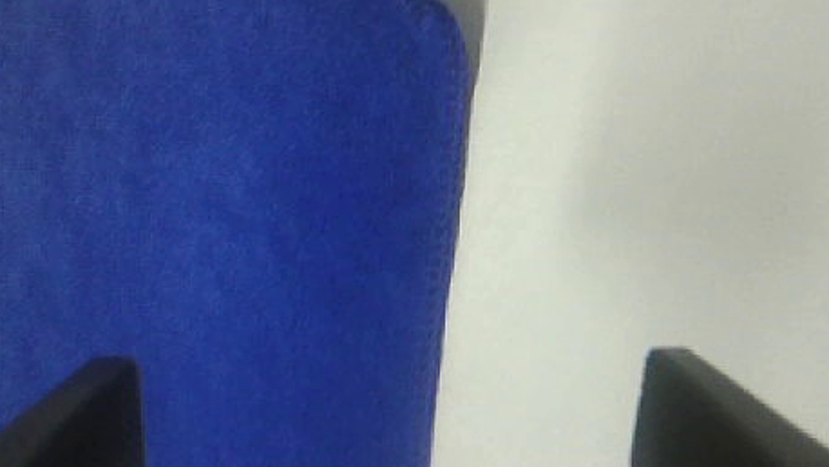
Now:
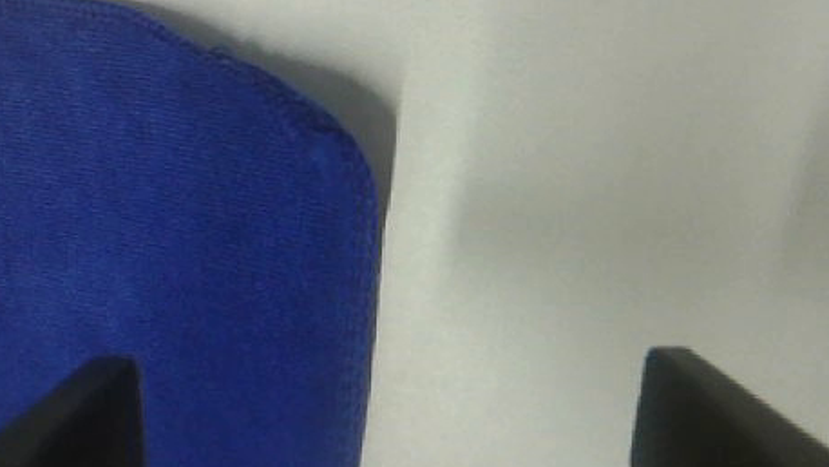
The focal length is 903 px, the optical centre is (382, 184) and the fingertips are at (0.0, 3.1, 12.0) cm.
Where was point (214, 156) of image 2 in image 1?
[329, 43]
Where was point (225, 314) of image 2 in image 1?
[336, 175]
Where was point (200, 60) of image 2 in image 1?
out of view
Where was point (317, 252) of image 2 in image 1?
[416, 119]
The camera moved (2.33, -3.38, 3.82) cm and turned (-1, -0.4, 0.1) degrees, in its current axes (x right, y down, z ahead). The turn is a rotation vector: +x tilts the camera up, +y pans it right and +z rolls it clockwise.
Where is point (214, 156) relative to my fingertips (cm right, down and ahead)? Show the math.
In image 1: (329, 43)
Lens distortion: small
With the camera's turn undone = (329, 43) rotated by (1, 0.4, -0.1) degrees = (335, 27)
Shift in y = 27 - 156 = -129 px
Pixels from centre = 27 - 184 = -157 px
Depth = (focal length * move down - pixels from centre * move ahead) / shift = (903 * (-3.38) - (-157) * 3.82) / (-129) = (-3052.14 - (-599.74)) / (-129) = -2452.4 / (-129) = 19.0 cm
Right of the camera = (x - centre x) * depth / focal length = (214 - 382) * 19.0 / 903 = -3.5 cm
Down from the camera = (y - centre y) * depth / focal length = (156 - 184) * 19.0 / 903 = -0.6 cm
From the fingertips = (right, down, depth) - fingertips = (-3.5, -0.6, 19.0) - (0.0, 3.1, 12.0) = (-3.5, -3.7, 7.0) cm
Between the fingers? no
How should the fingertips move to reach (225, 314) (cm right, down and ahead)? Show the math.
In image 1: (336, 175)
Lens distortion: small
With the camera's turn undone = (336, 175) rotated by (1, 0.4, -0.1) degrees = (342, 159)
Shift in y = 159 - 314 = -155 px
Pixels from centre = 159 - 184 = -25 px
Depth = (focal length * move down - pixels from centre * move ahead) / shift = (903 * (-3.38) - (-25) * 3.82) / (-155) = (-3052.14 - (-95.5)) / (-155) = -2956.64 / (-155) = 19.1 cm
Right of the camera = (x - centre x) * depth / focal length = (225 - 382) * 19.1 / 903 = -3.3 cm
Down from the camera = (y - centre y) * depth / focal length = (314 - 184) * 19.1 / 903 = 2.7 cm
From the fingertips = (right, down, depth) - fingertips = (-3.3, 2.7, 19.1) - (0.0, 3.1, 12.0) = (-3.3, -0.4, 7.1) cm
Between the fingers? no
